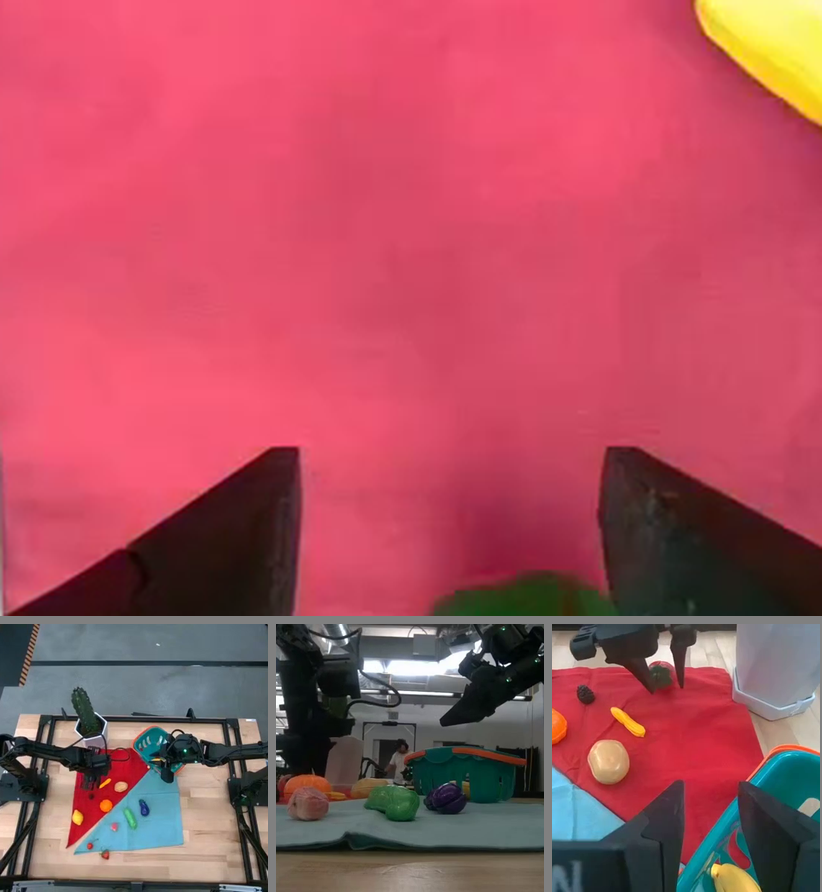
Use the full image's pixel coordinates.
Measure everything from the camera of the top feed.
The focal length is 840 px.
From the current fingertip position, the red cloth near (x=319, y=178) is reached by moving 2 centimeters to the left, 4 centimeters up and 2 centimeters forward.
